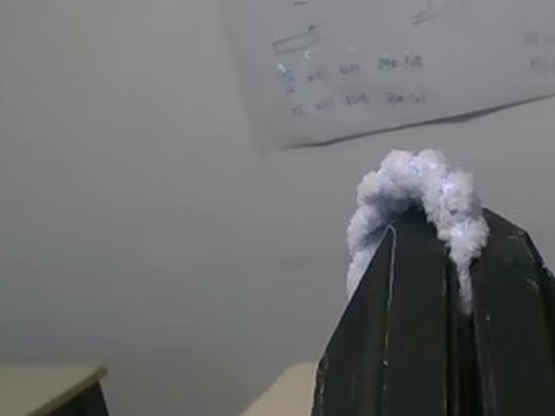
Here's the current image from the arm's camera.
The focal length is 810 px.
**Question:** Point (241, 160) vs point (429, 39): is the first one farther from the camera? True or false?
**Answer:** True

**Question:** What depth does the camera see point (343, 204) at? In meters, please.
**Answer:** Approx. 1.22 m

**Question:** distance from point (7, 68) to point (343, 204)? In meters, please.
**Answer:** Approx. 0.70 m

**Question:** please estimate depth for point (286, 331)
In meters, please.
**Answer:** Approx. 1.36 m

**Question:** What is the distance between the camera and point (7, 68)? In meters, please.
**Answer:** Approx. 1.51 m

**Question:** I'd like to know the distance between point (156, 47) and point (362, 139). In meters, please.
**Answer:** Approx. 0.39 m

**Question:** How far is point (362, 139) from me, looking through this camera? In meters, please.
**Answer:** Approx. 1.18 m

